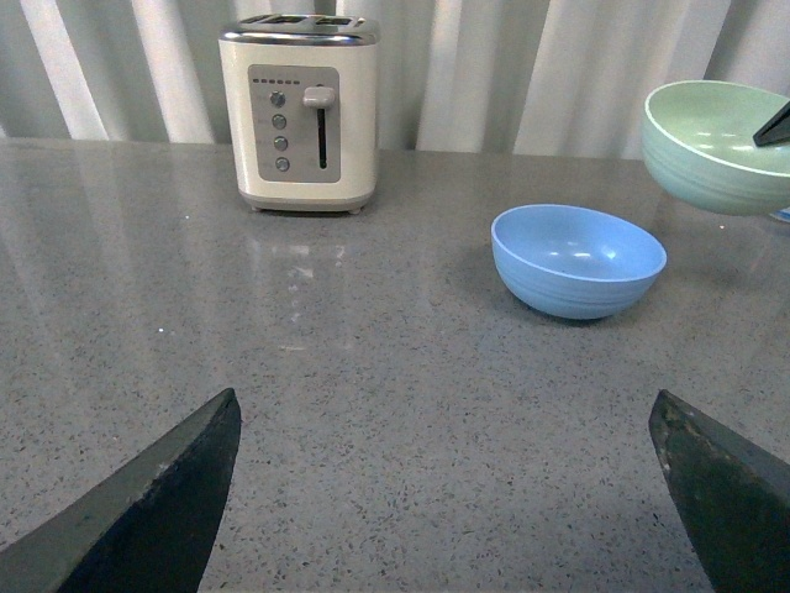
In the approach direction, what's the distance between the fingertips and the blue bowl seen at (577, 262)? -> 0.322m
Left or right: where is the green bowl seen at (700, 153) relative to the jaws? -> right
Would the green bowl seen at (700, 153) remain out ahead of the end effector after it moves 0.2m forward? Reply YES or NO. -> YES
